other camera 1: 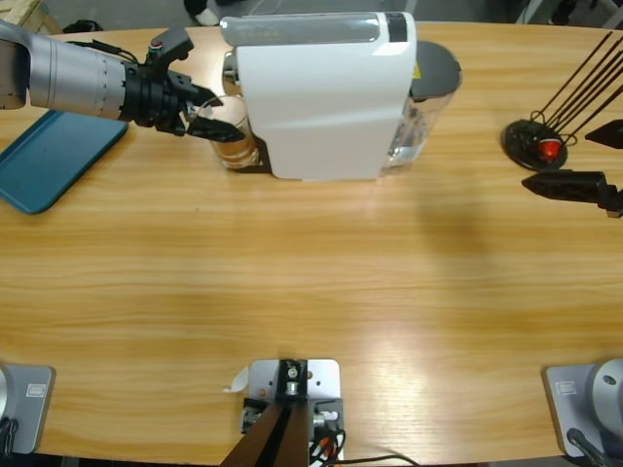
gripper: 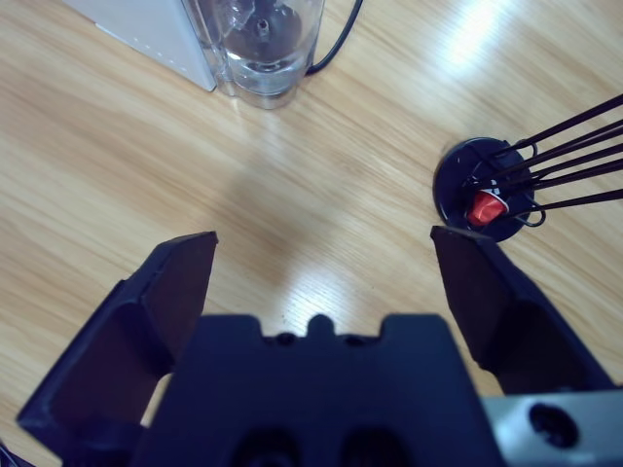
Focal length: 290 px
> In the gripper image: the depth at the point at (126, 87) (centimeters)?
About 26.4 centimetres from the camera.
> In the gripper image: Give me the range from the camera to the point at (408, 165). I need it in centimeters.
That's 29.8 centimetres.
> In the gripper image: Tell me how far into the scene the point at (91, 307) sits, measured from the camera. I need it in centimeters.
It's about 25.8 centimetres away.
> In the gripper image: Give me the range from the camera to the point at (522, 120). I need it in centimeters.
Somewhere near 31.6 centimetres.
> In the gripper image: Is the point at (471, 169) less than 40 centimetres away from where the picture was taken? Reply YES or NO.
YES
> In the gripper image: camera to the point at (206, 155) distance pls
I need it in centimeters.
The camera is 27.3 centimetres from the point at (206, 155).
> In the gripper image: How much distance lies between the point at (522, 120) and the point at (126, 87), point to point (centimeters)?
About 40.5 centimetres.
